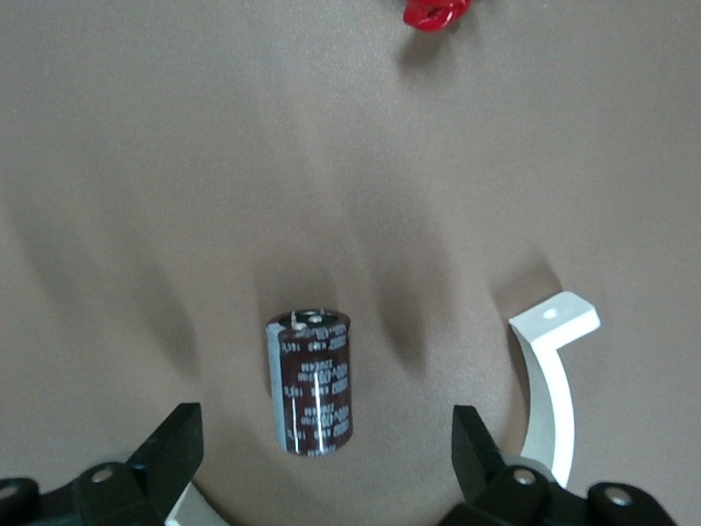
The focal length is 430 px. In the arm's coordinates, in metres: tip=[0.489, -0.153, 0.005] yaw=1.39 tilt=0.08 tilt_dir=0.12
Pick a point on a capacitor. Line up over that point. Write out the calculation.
Capacitor: pixel (311, 380)
Where the gripper would land: (327, 428)
Error right in the image ≈ -0.004 m
Error up in the image ≈ 0.027 m
Image right, in the arm's axes = (cos(yaw), sin(yaw)) = (cos(1.39), sin(1.39)) = (0.180, 0.984)
Image up, in the arm's axes = (-sin(yaw), cos(yaw)) = (-0.984, 0.180)
Move = error right × image right + error up × image up = -0.004 × (0.180, 0.984) + 0.027 × (-0.984, 0.180) = (-0.027, 0.001) m
New position = tip + move = (0.489, -0.153) + (-0.027, 0.001) = (0.462, -0.152) m
Length of the move = √((-0.027)² + 0.001²) = 0.027 m
Lined up before moving (within 0.02 m)? 0.027 ≥ 0.02, so no
